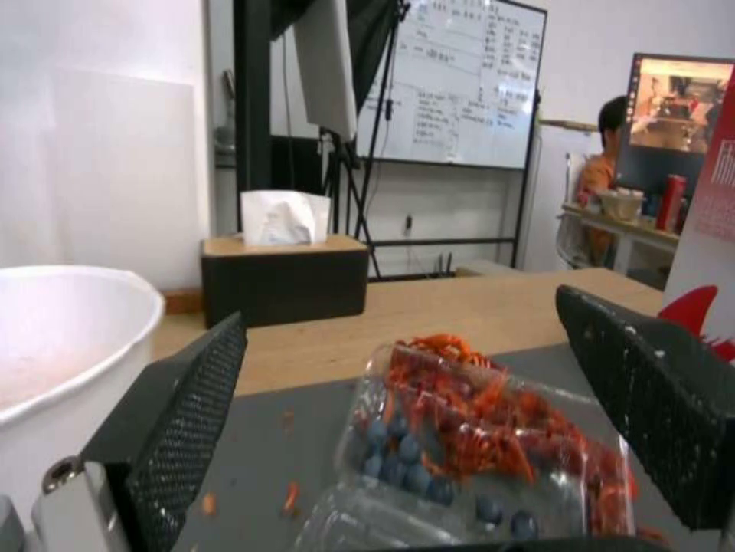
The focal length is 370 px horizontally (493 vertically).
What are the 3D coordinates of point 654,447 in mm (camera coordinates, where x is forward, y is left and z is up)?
(80, -62, -27)

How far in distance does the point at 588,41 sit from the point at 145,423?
3.81 meters

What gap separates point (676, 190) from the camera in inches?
50.45

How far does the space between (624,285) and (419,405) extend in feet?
2.32

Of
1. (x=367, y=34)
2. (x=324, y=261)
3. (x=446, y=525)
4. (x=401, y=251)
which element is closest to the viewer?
(x=446, y=525)

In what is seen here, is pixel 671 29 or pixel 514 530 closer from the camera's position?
pixel 514 530

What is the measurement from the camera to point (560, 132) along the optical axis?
2945 millimetres

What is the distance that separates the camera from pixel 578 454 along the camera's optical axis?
291 millimetres

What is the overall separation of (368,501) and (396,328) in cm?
28.0

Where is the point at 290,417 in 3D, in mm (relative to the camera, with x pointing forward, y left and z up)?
(357, 72, -99)

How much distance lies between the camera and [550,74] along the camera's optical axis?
2.98m

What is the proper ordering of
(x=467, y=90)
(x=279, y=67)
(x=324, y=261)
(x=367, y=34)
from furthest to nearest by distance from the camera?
(x=467, y=90) → (x=279, y=67) → (x=367, y=34) → (x=324, y=261)

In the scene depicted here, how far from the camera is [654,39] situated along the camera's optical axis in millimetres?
3271

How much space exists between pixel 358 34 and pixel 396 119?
1373 millimetres

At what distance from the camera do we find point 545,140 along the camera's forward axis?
2.94 m

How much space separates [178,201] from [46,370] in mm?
232

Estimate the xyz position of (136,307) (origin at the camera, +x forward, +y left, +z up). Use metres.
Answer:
(0.320, 0.197, -0.018)

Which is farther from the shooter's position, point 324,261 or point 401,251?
point 401,251

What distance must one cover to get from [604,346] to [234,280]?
43.9 centimetres

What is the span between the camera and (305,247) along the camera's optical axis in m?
0.52

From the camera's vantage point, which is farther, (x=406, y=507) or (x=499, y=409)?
(x=499, y=409)

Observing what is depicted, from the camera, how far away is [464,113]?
2653 mm

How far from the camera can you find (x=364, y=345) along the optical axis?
0.49 m
